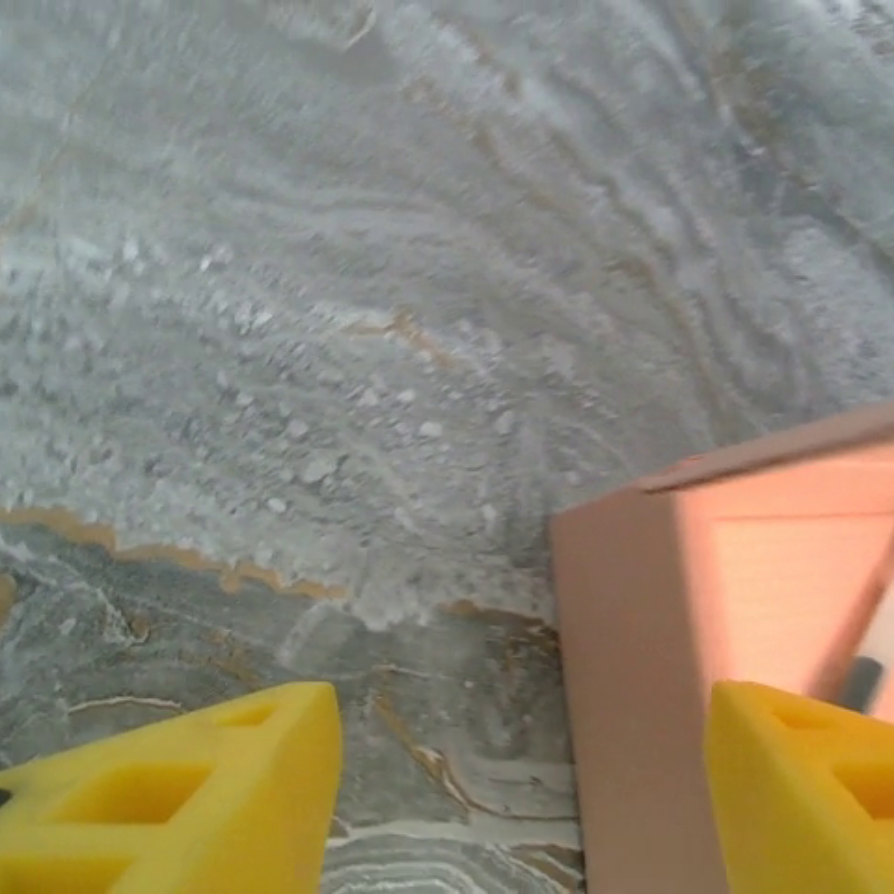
Estimate how far from the lens the box at (732, 567) is. (in centimeters) Use a full sentence.
=> The estimated depth of the box at (732, 567) from the camera is 16.3 cm.
Which direction and how far sideways to align the fingertips with the box at (732, 567) (centimeters)? Use a full sentence.
=> The side offset from the fingertips to the box at (732, 567) works out to 4.7 cm to the right.
